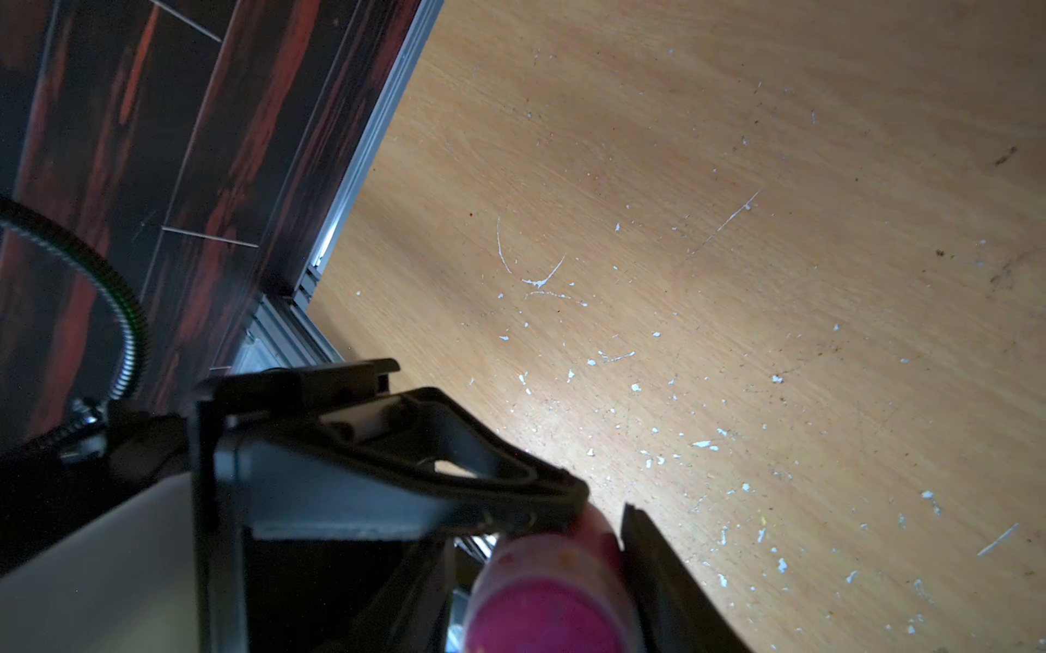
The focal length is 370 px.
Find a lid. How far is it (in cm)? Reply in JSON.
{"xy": [548, 610], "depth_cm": 6.4}
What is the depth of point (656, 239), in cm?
34.9
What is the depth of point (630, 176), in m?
0.360
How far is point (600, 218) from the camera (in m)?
0.373
